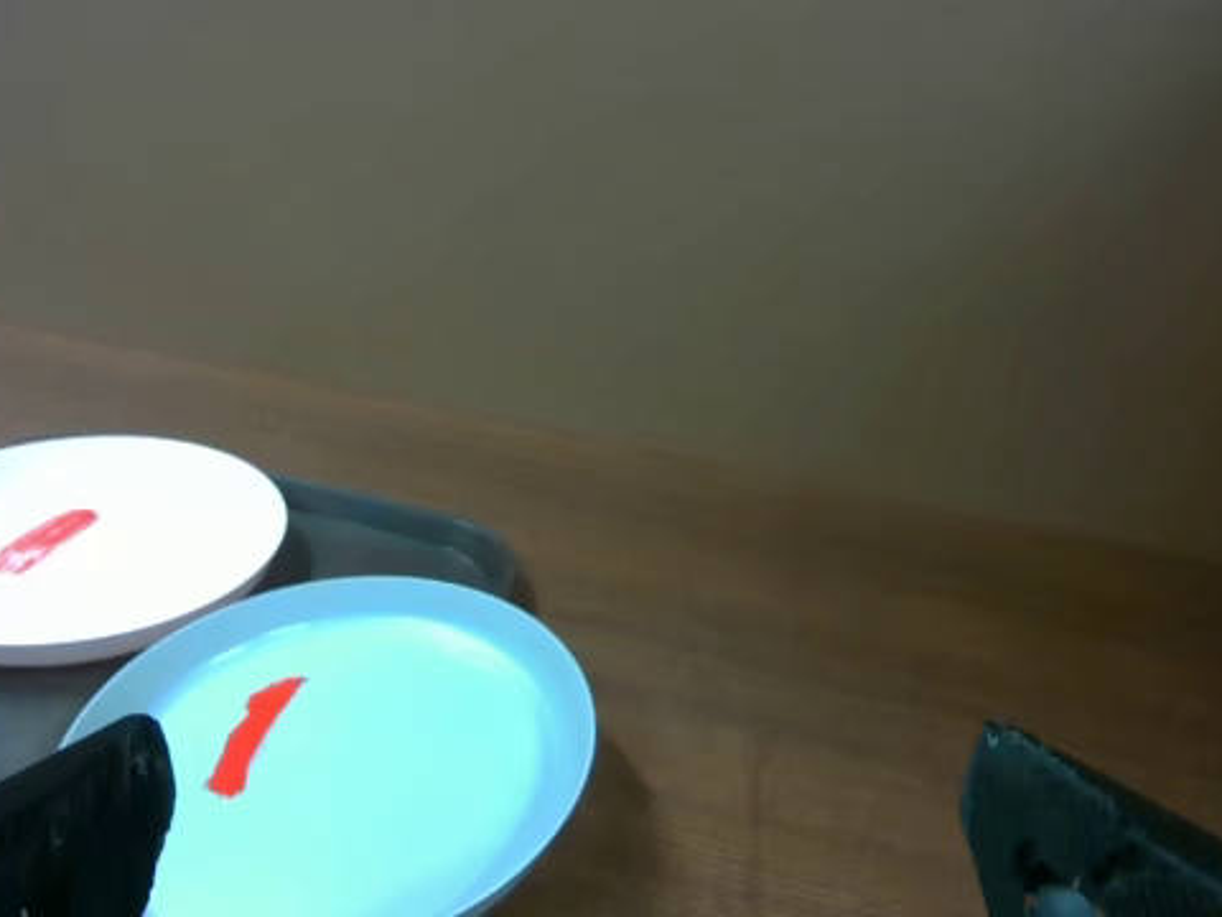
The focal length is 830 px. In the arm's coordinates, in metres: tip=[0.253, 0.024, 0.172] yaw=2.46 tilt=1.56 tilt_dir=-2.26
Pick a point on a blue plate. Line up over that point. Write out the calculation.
Blue plate: pixel (334, 750)
Where the gripper would land: below the picture
Offset right in the picture ≈ -0.061 m
Offset up in the picture ≈ 0.162 m
Picture right, in the arm's axes = (cos(yaw), sin(yaw)) = (cos(2.46), sin(2.46)) = (-0.777, 0.630)
Picture up, in the arm's axes = (-sin(yaw), cos(yaw)) = (-0.630, -0.777)
Move = offset right * picture right + offset up * picture up = -0.061 * (-0.777, 0.630) + 0.162 * (-0.630, -0.777) = (-0.055, -0.164) m
New position = tip + move = (0.253, 0.024) + (-0.055, -0.164) = (0.198, -0.140) m
Distance to move = sqrt((-0.055)^2 + (-0.164)^2) = 0.173 m
Lined up before moving (within 0.02 m)? 0.173 >= 0.02, so no
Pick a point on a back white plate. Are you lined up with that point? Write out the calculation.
Back white plate: pixel (64, 541)
Where the gripper would land: below the picture
Offset right in the picture ≈ -0.223 m
Offset up in the picture ≈ 0.275 m
Picture right, in the arm's axes = (cos(yaw), sin(yaw)) = (cos(2.46), sin(2.46)) = (-0.777, 0.630)
Picture up, in the arm's axes = (-sin(yaw), cos(yaw)) = (-0.630, -0.777)
Move = offset right * picture right + offset up * picture up = -0.223 * (-0.777, 0.630) + 0.275 * (-0.630, -0.777) = (0.000, -0.354) m
New position = tip + move = (0.253, 0.024) + (0.000, -0.354) = (0.253, -0.330) m
Distance to move = sqrt(0.000^2 + (-0.354)^2) = 0.354 m
Lined up (within 0.02 m)? 0.354 >= 0.02, so no
